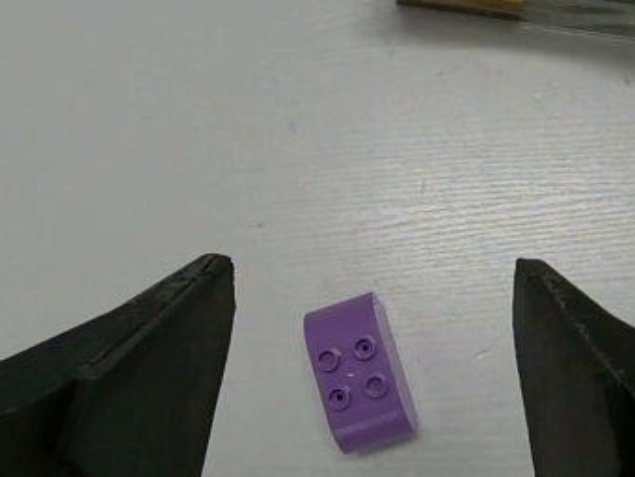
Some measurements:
Is the light purple brick more than 0.6 inches wide, edge to edge?
=> yes
Let me know the depth of the light purple brick. (in inches) Round it. Tell me briefly.
=> The camera is 12 inches from the light purple brick.
